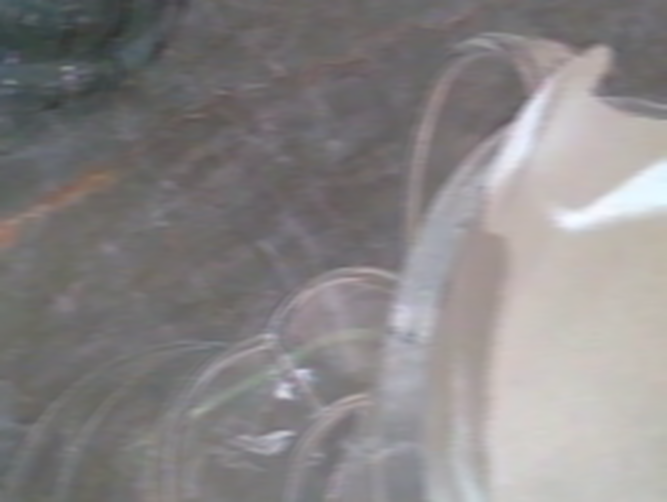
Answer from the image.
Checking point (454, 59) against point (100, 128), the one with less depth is point (100, 128).
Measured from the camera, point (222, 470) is 278 millimetres away.
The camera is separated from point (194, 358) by 285 millimetres.
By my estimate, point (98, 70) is 268 millimetres from the camera.
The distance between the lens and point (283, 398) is 296 millimetres.
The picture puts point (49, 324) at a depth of 265 millimetres.
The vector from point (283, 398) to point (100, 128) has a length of 96 millimetres.
